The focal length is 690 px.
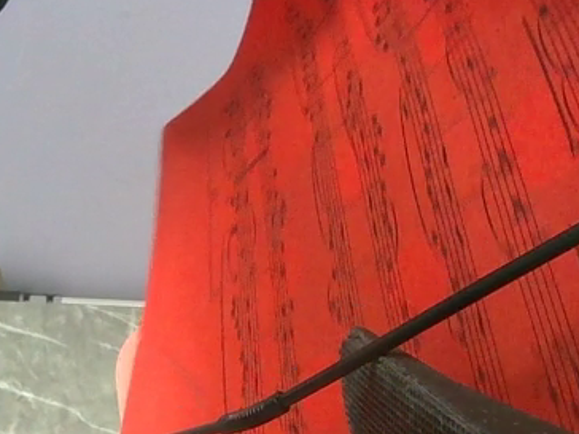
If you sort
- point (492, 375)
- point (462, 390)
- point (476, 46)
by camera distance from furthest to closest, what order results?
point (476, 46) > point (492, 375) > point (462, 390)

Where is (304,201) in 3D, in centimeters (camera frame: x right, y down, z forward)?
(0.3, -0.5, 21.0)

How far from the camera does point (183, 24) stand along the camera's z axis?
65.4 cm

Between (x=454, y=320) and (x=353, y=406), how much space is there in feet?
0.09

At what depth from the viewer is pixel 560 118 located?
0.455 ft

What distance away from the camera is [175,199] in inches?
10.62

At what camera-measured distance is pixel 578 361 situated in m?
0.12

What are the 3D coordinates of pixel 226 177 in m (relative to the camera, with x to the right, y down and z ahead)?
(-0.024, -0.014, 0.252)

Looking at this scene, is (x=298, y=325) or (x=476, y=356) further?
(x=298, y=325)

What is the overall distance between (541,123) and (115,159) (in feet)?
2.12

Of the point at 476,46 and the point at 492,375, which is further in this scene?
the point at 476,46

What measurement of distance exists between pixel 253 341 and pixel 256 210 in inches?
1.77

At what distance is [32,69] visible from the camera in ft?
2.14

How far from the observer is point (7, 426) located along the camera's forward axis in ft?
2.21

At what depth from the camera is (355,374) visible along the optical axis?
0.14m

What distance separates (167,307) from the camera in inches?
9.52

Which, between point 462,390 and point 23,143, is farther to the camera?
point 23,143

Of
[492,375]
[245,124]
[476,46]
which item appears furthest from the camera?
[245,124]

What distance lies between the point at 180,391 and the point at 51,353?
600 millimetres

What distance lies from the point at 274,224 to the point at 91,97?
52.1 centimetres

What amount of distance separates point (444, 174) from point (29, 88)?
1.958ft

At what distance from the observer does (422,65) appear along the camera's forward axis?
0.17m

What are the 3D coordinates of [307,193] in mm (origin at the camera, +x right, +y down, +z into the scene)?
(4, -7, 209)
